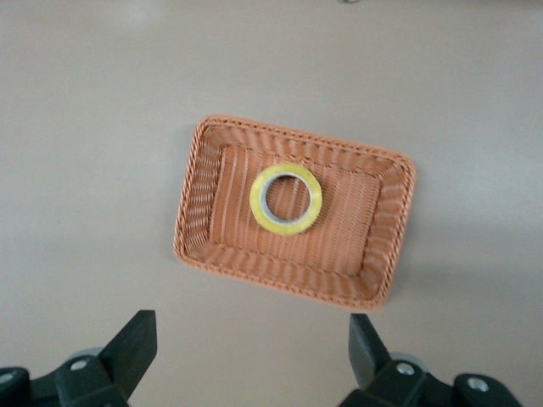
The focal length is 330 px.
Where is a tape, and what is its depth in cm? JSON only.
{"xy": [257, 202], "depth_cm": 54.5}
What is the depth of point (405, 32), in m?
0.534
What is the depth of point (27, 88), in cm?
61.1
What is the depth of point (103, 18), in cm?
59.0
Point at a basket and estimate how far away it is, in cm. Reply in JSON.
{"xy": [201, 197], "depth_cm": 55.1}
